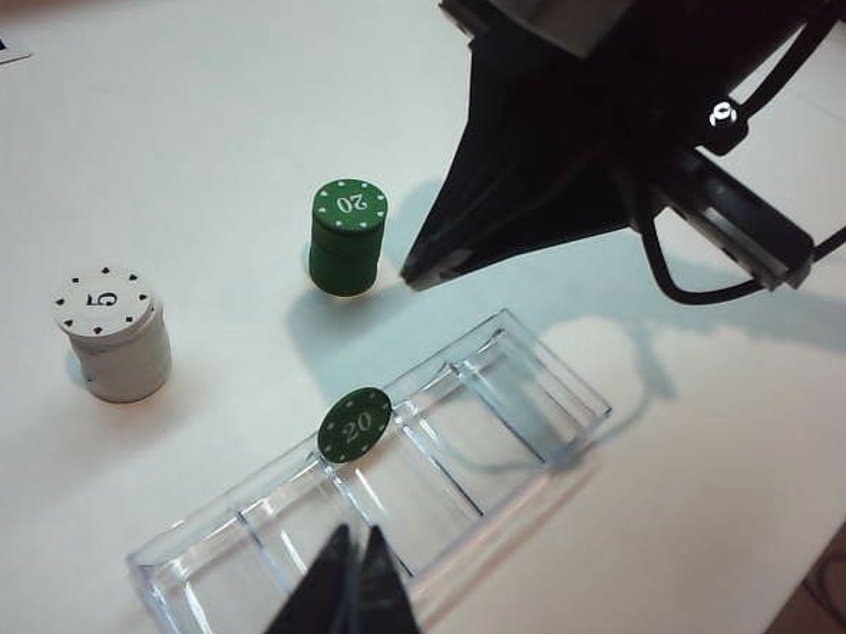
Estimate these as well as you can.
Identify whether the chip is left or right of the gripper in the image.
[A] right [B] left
[B]

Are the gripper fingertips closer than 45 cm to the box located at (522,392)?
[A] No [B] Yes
[B]

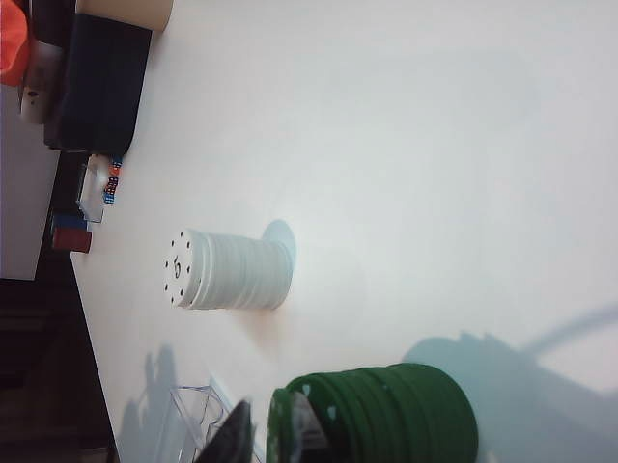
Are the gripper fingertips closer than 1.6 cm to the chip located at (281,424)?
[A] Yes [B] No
[B]

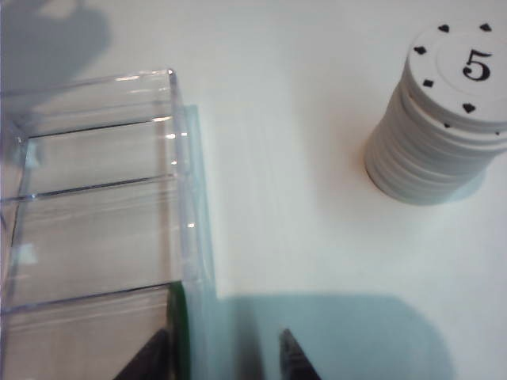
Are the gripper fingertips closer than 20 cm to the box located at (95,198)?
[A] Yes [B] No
[A]

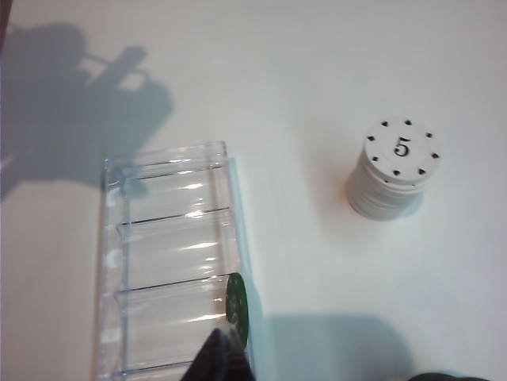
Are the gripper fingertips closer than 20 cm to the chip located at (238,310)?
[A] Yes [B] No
[A]

